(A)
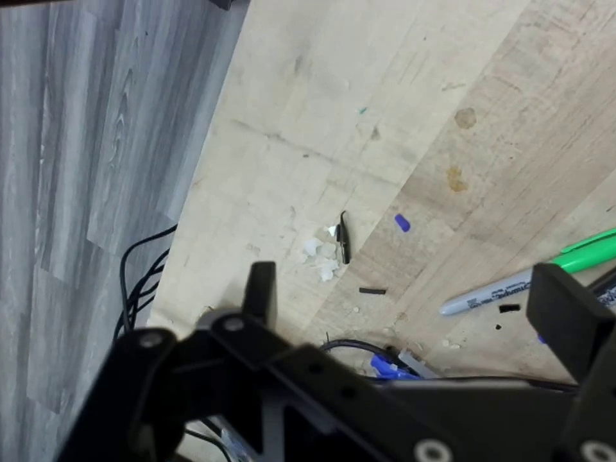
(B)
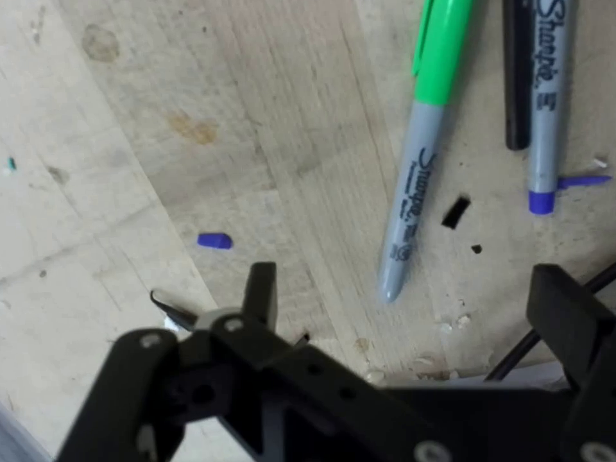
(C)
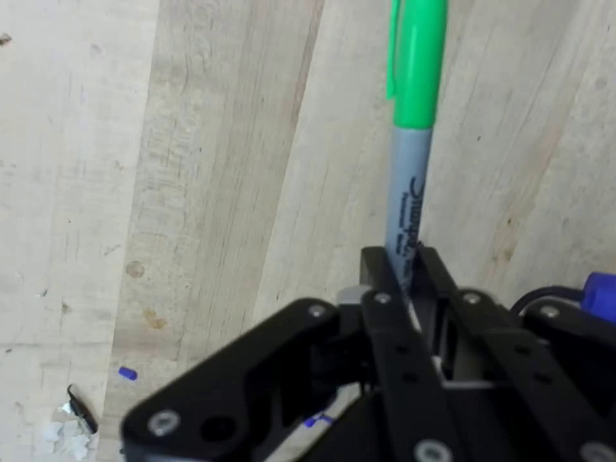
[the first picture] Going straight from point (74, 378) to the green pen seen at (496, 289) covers 282.1 cm.
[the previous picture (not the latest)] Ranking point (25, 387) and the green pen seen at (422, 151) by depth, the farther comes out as point (25, 387).
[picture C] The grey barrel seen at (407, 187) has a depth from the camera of 15.9 cm.
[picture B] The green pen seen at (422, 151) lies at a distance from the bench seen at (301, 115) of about 4.5 cm.
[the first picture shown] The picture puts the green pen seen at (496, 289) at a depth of 31.5 cm.
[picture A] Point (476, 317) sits 34.6 cm from the camera.
